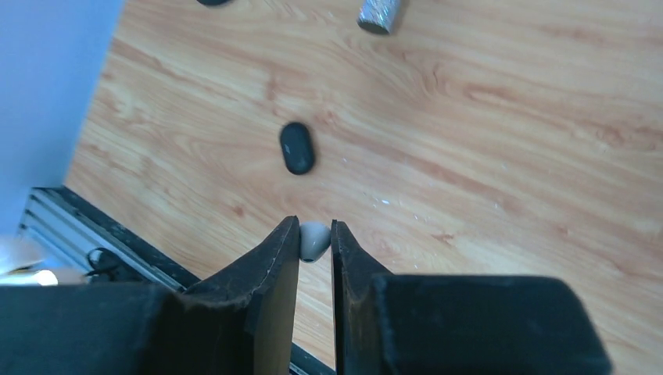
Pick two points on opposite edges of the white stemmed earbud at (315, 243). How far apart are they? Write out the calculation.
True size ≈ 1.8 cm
Opposite edges: (315, 222), (315, 261)
Size in pixels = 261 - 222 = 39 px
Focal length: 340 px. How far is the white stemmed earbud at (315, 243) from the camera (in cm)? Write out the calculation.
Depth = focal length * true size / size in pixels = 340 * 1.8 / 39 = 15.7 cm
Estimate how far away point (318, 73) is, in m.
0.420
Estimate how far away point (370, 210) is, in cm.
39.3
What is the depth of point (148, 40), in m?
0.519
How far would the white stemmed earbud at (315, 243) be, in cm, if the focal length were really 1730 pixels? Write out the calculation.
Depth = focal length * true size / size in pixels = 1730 * 1.8 / 39 = 79.8 cm
